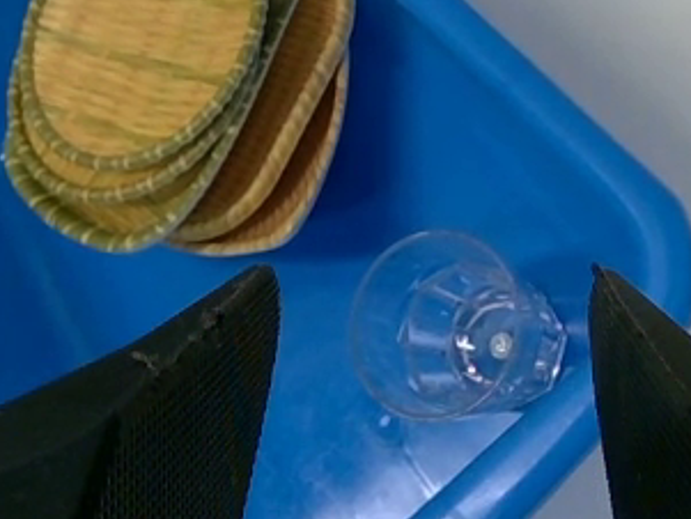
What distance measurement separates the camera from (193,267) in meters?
0.589

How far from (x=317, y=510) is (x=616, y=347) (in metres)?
0.413

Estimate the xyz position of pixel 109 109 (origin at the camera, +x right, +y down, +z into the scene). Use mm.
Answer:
(-137, -89, 544)

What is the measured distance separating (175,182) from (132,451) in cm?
43.9

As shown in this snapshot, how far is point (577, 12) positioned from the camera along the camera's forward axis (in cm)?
48.8

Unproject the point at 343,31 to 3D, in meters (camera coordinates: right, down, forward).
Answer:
(-0.001, -0.130, 0.506)

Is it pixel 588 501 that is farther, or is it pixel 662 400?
pixel 588 501

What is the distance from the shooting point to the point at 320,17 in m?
0.516

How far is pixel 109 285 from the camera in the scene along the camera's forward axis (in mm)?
626

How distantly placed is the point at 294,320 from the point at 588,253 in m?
0.181

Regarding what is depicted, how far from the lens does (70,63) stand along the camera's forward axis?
1.847 feet

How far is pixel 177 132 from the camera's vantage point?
0.503 m

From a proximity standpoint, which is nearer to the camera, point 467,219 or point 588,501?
point 588,501

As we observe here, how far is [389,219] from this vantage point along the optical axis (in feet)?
1.716

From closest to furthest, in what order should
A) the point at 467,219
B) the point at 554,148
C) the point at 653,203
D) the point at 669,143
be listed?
the point at 653,203
the point at 554,148
the point at 669,143
the point at 467,219

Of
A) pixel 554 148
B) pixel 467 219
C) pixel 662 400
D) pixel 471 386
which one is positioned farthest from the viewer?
pixel 467 219

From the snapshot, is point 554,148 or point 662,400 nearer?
point 662,400

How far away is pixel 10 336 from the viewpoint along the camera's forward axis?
23.70 inches

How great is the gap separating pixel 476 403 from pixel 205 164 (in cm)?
20.5

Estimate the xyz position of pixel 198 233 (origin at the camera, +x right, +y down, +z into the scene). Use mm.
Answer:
(-81, -16, 523)

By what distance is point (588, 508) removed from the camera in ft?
1.427

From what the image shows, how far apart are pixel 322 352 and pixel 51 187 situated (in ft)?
0.614

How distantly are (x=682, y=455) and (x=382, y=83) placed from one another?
0.476 meters
